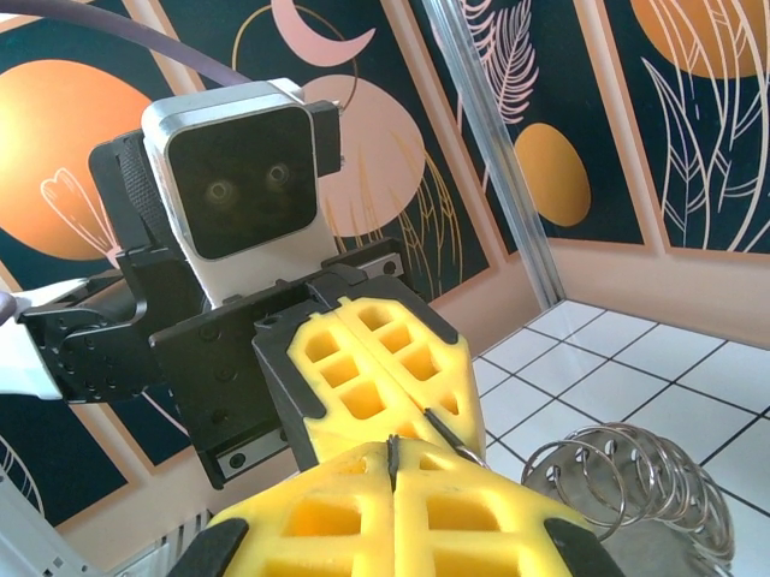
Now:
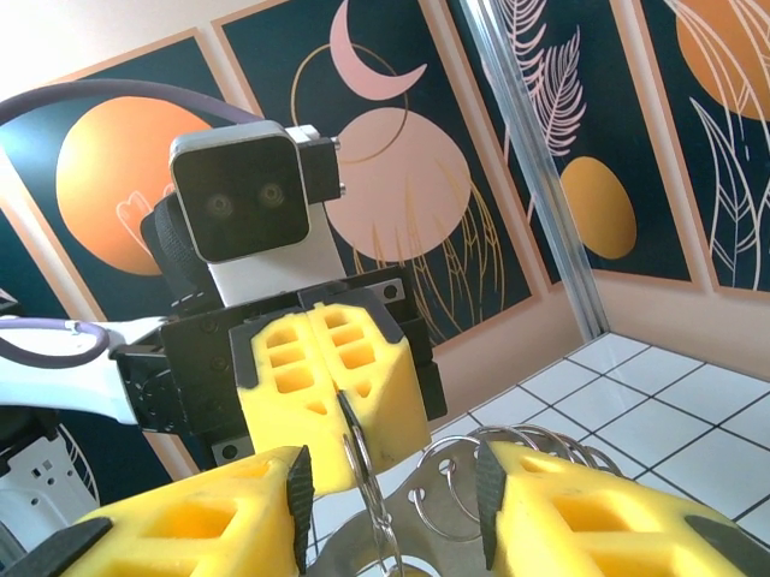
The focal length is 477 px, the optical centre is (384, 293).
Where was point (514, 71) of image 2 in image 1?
[465, 36]
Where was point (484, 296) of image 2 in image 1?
[442, 269]
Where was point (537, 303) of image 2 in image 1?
[494, 274]
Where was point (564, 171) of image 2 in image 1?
[518, 139]
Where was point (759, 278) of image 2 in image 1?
[709, 237]
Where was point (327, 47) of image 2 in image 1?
[269, 8]
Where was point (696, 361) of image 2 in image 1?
[649, 322]
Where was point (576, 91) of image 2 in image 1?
[529, 56]
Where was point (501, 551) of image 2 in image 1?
on the gripper
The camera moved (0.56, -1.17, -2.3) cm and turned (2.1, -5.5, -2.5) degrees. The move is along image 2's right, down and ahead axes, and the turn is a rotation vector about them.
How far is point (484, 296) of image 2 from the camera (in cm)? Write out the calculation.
Match in image 1: (442, 269)
Lens distortion: small
Corrected for the turn = (442, 269) rotated by (-2.1, 5.5, 2.5) degrees = (490, 290)
Disparity in x = 490 - 484 = 6 px, too small to triangulate
Estimated depth ≈ 86.2 cm
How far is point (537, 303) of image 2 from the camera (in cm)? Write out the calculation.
Match in image 1: (494, 274)
Lens distortion: small
Corrected for the turn = (494, 274) rotated by (-2.1, 5.5, 2.5) degrees = (544, 297)
Disparity in x = 544 - 537 = 7 px, too small to triangulate
Estimated depth ≈ 88.7 cm
